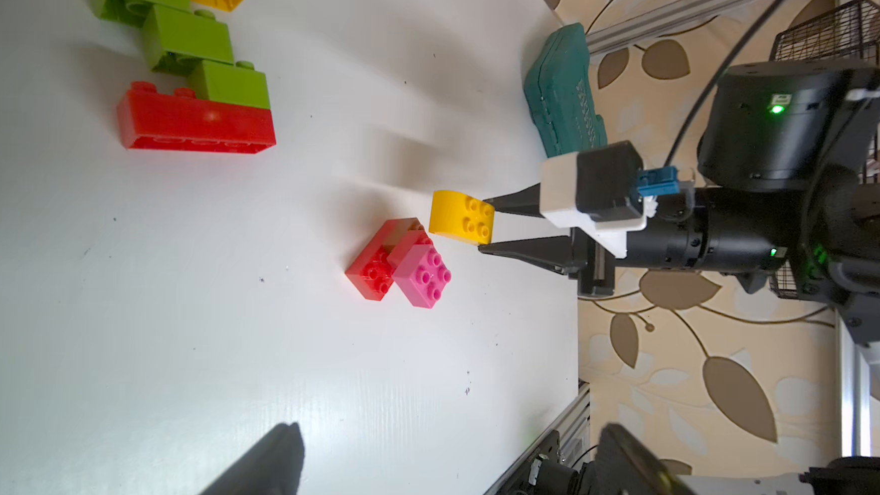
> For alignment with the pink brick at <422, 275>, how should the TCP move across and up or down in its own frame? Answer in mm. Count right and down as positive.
(-21, 46)
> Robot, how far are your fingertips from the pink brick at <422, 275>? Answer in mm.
170
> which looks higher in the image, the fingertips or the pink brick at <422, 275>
the pink brick at <422, 275>
